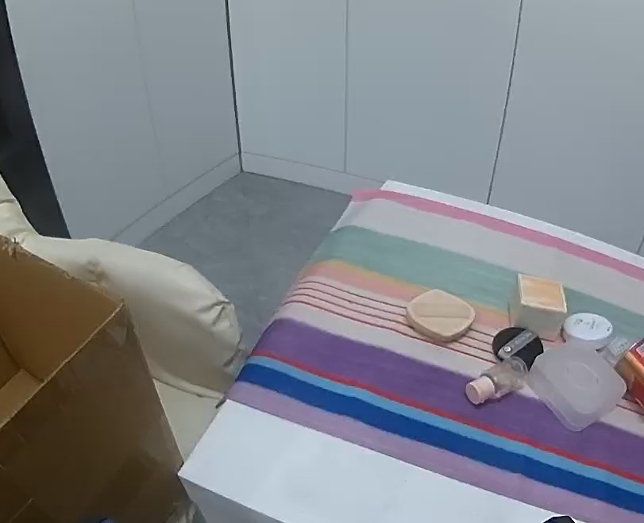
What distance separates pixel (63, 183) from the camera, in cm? 114.0 cm, roughly.
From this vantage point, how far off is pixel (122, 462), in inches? I'd say 11.3 in.
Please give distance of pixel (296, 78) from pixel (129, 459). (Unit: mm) It comes to 1403 mm.
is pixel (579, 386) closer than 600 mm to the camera Yes
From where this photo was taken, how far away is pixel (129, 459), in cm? It's 29.4 cm away.
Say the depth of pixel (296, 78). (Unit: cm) Close to 149.5 cm.
